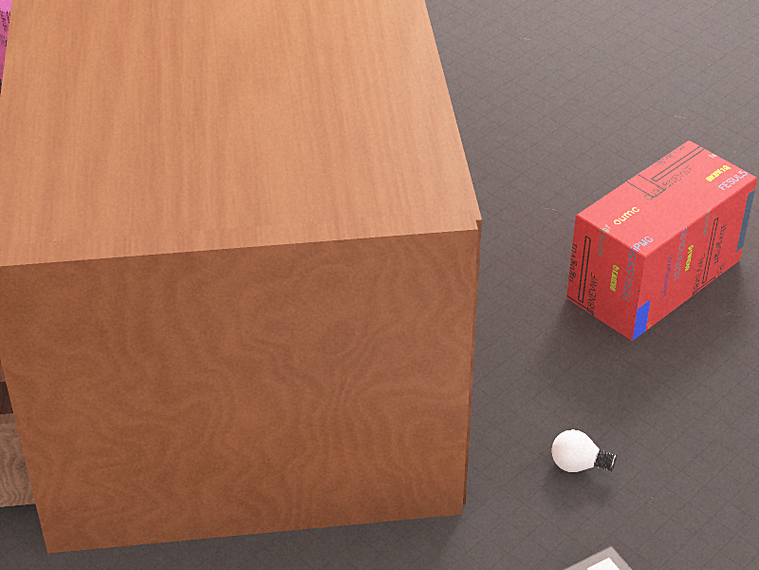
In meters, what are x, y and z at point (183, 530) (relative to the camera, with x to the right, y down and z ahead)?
(-0.122, 0.153, 0.931)

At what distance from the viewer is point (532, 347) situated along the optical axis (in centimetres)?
106.5

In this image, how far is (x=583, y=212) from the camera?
105.0 centimetres

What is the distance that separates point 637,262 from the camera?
1.023 metres

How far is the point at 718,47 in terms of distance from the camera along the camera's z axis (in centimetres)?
134.9

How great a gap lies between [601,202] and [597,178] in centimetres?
15.5

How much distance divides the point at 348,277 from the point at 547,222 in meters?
0.393

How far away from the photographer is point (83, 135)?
85.6 centimetres

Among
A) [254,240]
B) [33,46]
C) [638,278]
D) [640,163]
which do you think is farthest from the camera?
[640,163]

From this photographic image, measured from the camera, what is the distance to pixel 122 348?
0.821 meters

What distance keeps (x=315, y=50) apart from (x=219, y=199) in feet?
0.502

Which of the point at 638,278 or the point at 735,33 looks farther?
the point at 735,33

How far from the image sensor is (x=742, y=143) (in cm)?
124.2

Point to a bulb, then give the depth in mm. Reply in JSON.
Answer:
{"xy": [580, 452], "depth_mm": 960}

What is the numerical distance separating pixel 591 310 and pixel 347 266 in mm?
334

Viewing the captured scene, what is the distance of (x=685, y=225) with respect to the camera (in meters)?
1.039

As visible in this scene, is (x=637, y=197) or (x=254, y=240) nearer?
(x=254, y=240)

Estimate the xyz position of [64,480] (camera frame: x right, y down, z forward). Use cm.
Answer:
(-18.7, 11.6, 88.7)
